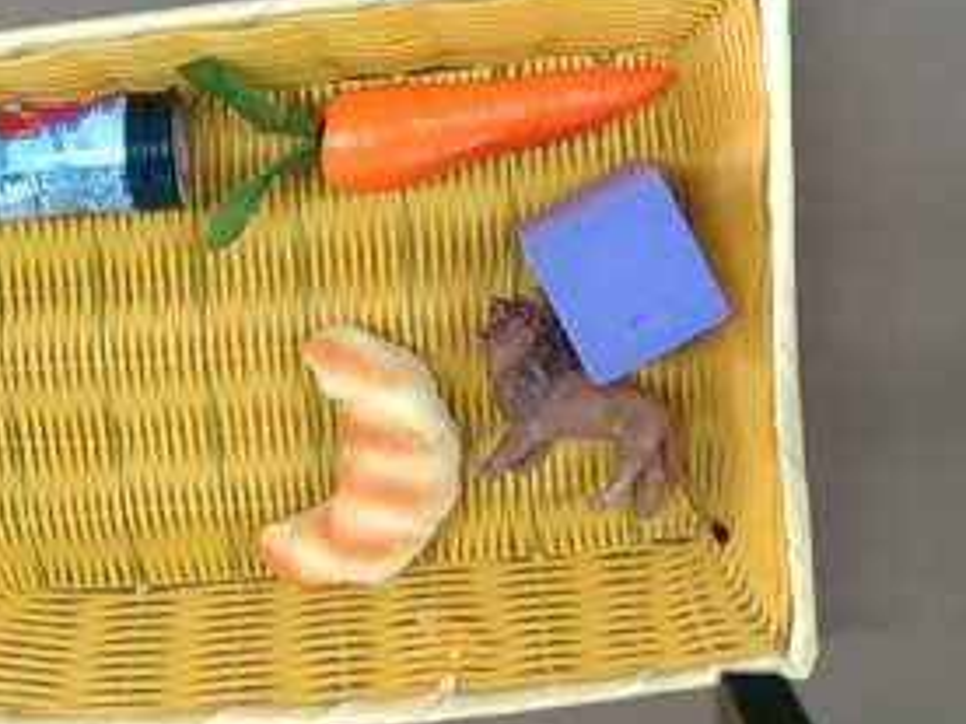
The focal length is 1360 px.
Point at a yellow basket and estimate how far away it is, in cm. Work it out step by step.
Location: (68, 410)
Endpoints: (266, 1), (356, 723)
Apparent span = √((356 − 266)² + (723 − 1)²) = 728 px
Real span ≈ 29.0 cm
Distance = focal length × real span ÷ apparent span = 1360 × 29.0 ÷ 728 = 54.2 cm
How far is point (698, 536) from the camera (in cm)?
58.3
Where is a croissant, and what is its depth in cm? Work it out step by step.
Location: (386, 508)
Endpoints: (341, 581), (400, 346)
Apparent span = √((400 − 341)² + (581 − 346)²) = 242 px
Real span ≈ 10.4 cm
Distance = focal length × real span ÷ apparent span = 1360 × 10.4 ÷ 242 = 58.4 cm
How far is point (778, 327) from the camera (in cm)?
51.1
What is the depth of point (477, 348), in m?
0.580
